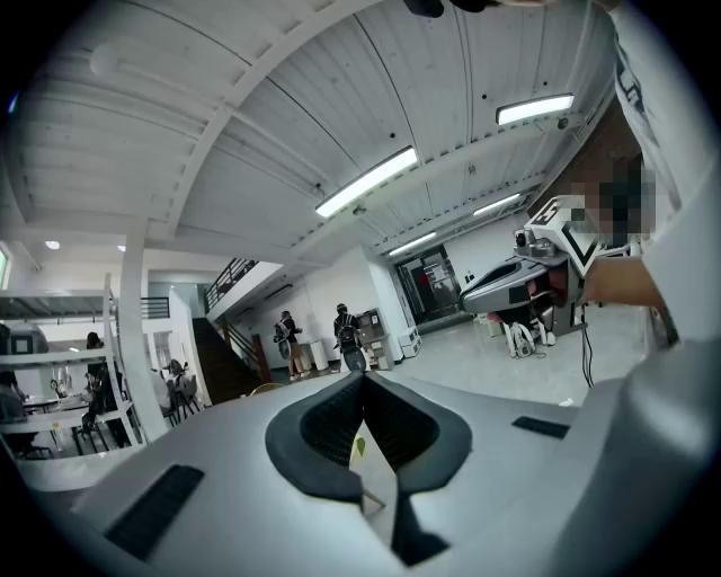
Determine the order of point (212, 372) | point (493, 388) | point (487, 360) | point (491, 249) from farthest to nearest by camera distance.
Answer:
point (491, 249), point (212, 372), point (487, 360), point (493, 388)

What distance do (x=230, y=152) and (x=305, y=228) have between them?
5.460 ft

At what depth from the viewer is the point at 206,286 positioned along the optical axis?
6040 millimetres

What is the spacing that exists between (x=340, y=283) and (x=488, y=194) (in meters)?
4.269

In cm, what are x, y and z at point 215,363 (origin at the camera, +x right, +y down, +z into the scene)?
(-367.7, 192.8, 330.1)

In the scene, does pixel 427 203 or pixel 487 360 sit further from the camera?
pixel 427 203

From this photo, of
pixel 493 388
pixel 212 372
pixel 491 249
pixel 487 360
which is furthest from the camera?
pixel 491 249

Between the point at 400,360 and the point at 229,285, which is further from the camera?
the point at 229,285

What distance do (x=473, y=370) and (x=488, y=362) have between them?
265 mm

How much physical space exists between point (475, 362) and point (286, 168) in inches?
138.81

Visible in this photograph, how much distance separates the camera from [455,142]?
1.639 metres

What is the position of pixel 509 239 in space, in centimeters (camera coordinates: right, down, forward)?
(477.0, -154.2, 431.9)

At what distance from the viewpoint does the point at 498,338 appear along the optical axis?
2.550 meters

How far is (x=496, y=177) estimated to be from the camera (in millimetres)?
2573

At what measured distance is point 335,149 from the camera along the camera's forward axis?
4.714ft

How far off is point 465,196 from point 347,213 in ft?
8.924

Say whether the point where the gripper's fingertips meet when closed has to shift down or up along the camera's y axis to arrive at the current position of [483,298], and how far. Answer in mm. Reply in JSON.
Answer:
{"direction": "up", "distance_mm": 41}

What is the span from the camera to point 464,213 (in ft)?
11.689

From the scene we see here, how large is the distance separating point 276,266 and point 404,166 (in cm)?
287.8

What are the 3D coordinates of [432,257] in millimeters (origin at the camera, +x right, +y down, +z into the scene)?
(2385, -1008, 5421)

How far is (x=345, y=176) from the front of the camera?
73.00 inches

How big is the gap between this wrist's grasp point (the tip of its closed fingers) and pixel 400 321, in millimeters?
4380

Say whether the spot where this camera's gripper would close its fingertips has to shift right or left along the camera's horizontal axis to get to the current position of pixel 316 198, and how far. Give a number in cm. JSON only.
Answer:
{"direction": "left", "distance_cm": 60.9}

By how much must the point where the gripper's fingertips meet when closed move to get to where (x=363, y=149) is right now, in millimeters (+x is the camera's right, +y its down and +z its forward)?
(15, -1545, 1424)

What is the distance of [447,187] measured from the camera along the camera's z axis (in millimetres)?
2657

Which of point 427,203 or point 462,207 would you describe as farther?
point 462,207

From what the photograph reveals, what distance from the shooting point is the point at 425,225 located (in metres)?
3.941
